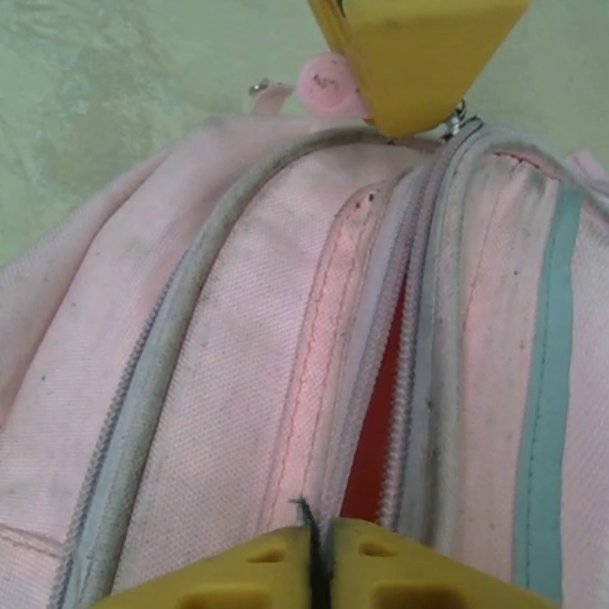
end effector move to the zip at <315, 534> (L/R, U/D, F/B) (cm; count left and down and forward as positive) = [+0.1, -0.9, -0.5]
